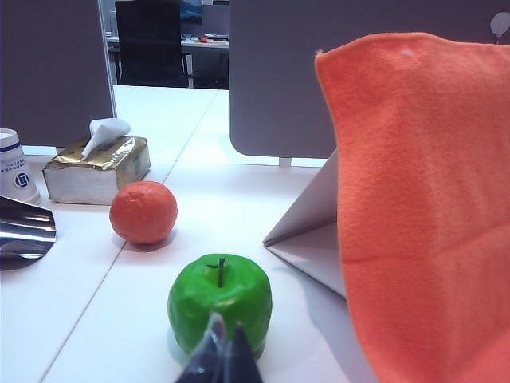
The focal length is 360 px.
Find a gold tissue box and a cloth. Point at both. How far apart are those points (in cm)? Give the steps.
Gold tissue box: at (92, 179), depth ~ 48.8 cm
Cloth: at (418, 101), depth ~ 23.7 cm
Difference across the image ~ 33.2 cm
Depth difference = 48.8 - 23.7 = 25.1 cm
Total distance = sqrt(difference across the image**2 + depth difference**2) = sqrt(33.2**2 + 25.1**2) = 41.6 cm
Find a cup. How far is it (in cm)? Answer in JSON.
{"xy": [18, 187], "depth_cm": 47.2}
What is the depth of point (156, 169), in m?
0.63
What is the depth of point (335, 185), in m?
0.35
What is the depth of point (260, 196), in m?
0.55
